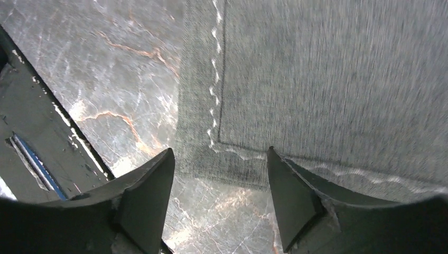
Give me the fingertip distance to the dark grey stitched cloth napkin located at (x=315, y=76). Tell me briefly. Answer: 3.4 inches.
